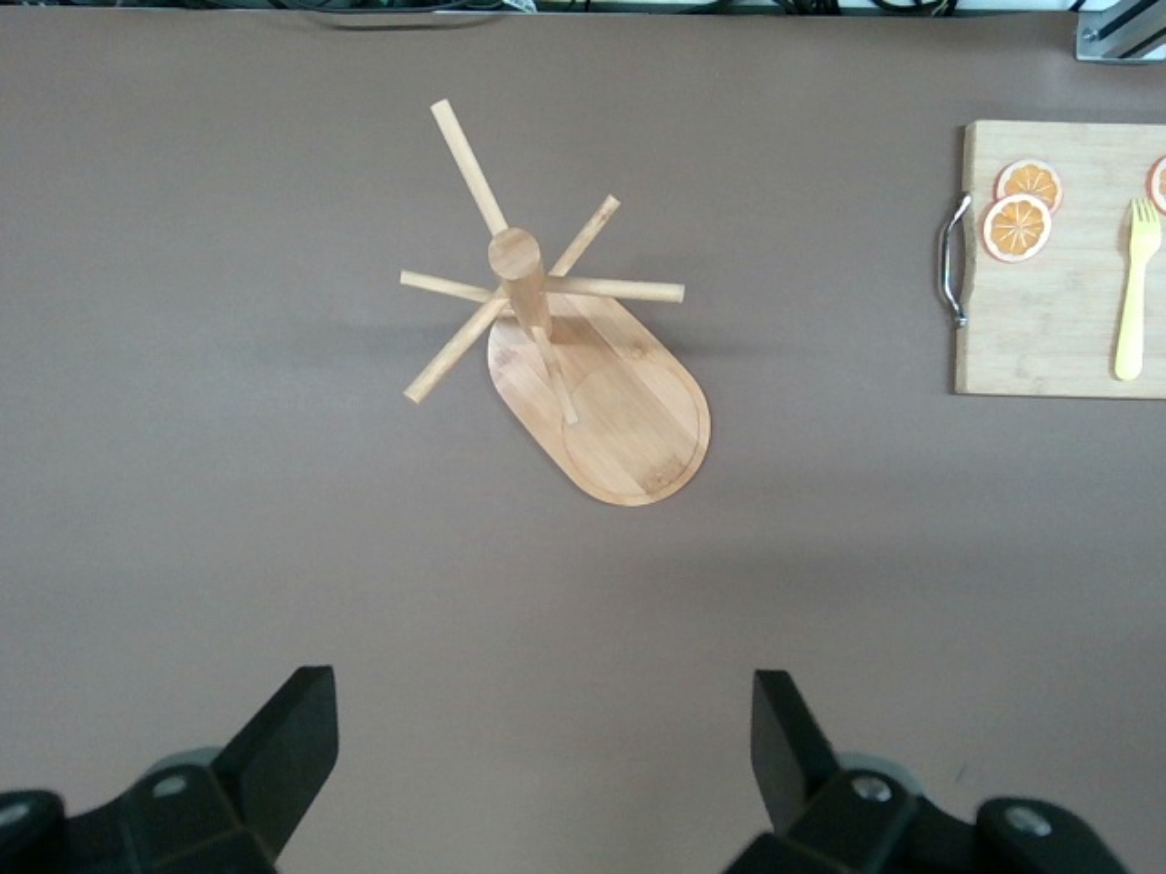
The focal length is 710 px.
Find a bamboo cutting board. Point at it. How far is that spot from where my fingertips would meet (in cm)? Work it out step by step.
Where the fingertips would meet: pixel (544, 711), depth ≈ 16.4 cm
Bamboo cutting board: pixel (1039, 335), depth ≈ 61.6 cm
Forward = object depth - fingertip depth = 61.6 - 16.4 = 45.2 cm
Right of the fingertips ≈ 40.7 cm
Down from the fingertips ≈ -15.8 cm
Distance = √(forward² + right² + down²) = √(45.2² + 40.7² + (-15.8)²) = 62.8 cm
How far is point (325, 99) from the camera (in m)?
0.602
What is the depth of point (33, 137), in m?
0.595
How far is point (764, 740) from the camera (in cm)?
14.2
